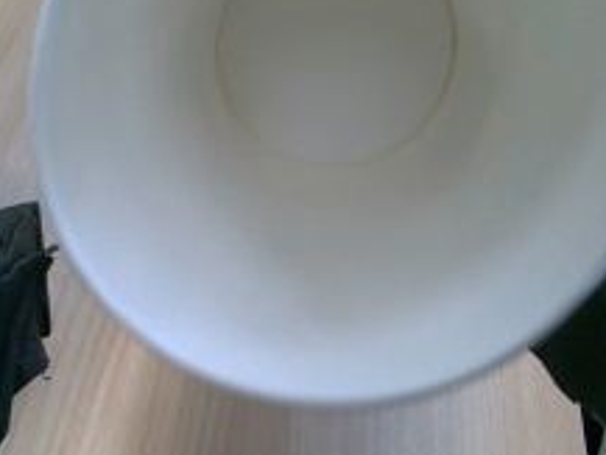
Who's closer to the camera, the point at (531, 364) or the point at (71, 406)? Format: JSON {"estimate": "point at (71, 406)"}
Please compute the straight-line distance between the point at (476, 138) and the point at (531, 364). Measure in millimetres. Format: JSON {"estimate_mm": 169}
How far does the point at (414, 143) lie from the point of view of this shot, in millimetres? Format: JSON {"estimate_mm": 123}
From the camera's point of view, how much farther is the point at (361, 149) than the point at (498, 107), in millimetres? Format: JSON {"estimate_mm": 20}
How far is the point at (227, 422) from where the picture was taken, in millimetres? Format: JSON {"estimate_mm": 197}
